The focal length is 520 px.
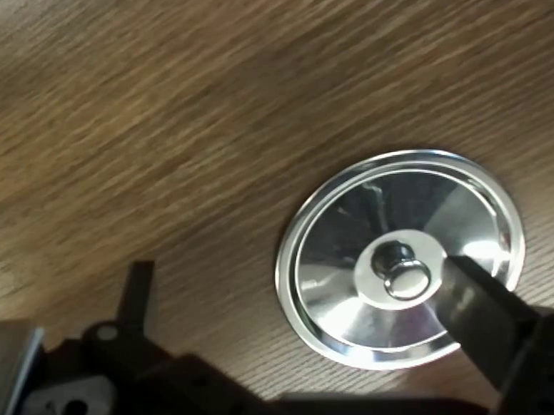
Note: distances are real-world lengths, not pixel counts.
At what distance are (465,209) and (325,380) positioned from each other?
0.096 m

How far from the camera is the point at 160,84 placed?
0.600 ft

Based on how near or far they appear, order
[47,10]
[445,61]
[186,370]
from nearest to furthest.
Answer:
[186,370] → [47,10] → [445,61]

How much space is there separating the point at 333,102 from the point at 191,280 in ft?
0.294

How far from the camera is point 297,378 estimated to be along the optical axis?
0.777ft

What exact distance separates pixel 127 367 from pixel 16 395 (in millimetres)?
20

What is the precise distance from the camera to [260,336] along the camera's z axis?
0.743 feet

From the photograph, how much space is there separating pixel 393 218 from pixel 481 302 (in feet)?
0.226

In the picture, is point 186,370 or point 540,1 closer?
point 186,370

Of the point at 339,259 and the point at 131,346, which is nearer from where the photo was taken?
the point at 131,346

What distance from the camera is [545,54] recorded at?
19.7 cm

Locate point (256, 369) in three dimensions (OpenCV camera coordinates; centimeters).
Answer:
(-0.9, 7.2, 23.2)

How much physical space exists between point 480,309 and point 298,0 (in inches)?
4.43

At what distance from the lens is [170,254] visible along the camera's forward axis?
207mm

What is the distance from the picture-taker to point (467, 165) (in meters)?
0.208

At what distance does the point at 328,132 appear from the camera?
0.647 ft

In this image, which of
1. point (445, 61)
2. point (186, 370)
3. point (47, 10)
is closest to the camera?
point (186, 370)

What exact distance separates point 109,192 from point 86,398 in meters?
0.102

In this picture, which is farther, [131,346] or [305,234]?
[305,234]

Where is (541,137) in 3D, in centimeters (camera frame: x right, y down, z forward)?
(9.7, -2.6, 20.9)

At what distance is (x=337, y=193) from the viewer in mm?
205

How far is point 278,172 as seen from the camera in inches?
7.90

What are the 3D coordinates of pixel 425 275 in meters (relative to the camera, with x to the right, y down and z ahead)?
(0.058, 0.027, 0.217)
